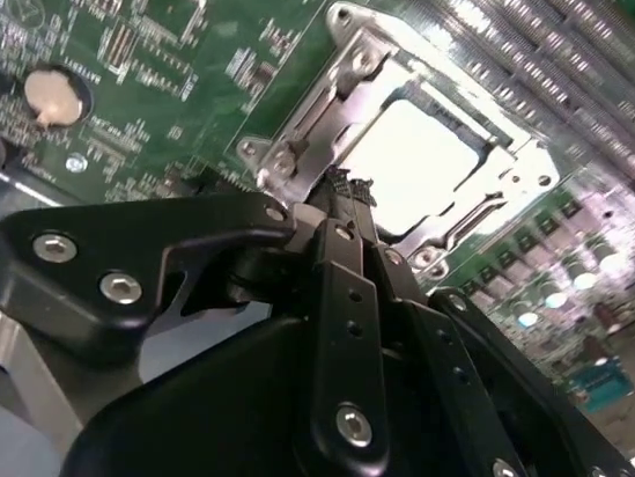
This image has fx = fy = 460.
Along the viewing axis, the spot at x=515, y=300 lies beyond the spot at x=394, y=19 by 7 cm.
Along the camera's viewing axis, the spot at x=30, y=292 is 6 cm out.
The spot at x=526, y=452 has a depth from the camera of 9 cm.
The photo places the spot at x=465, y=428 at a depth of 7 cm.
